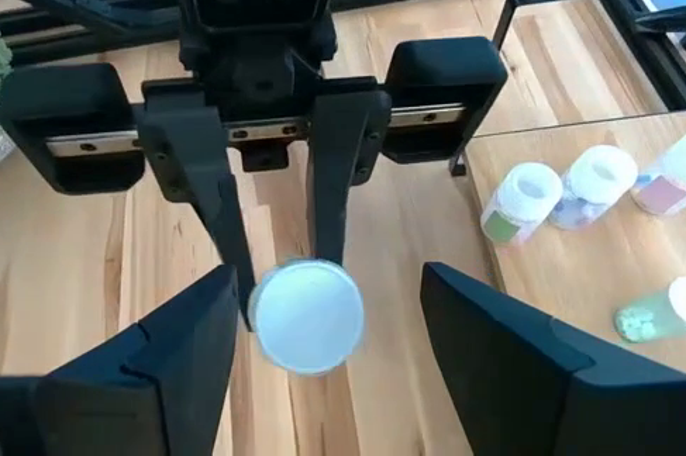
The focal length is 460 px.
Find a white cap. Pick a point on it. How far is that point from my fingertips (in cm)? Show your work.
Where the fingertips would meet: pixel (338, 280), depth ≈ 10.9 cm
White cap: pixel (304, 313), depth ≈ 12.0 cm
Forward = object depth - fingertip depth = 12.0 - 10.9 = 1.1 cm
Right of the fingertips ≈ -0.8 cm
Down from the fingertips ≈ 1.1 cm
Distance = sqrt(forward^2 + right^2 + down^2) = sqrt(1.1^2 + (-0.8)^2 + 1.1^2) = 1.7 cm
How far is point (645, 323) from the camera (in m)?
0.27
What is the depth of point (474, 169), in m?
0.35
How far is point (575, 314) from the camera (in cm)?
29.3
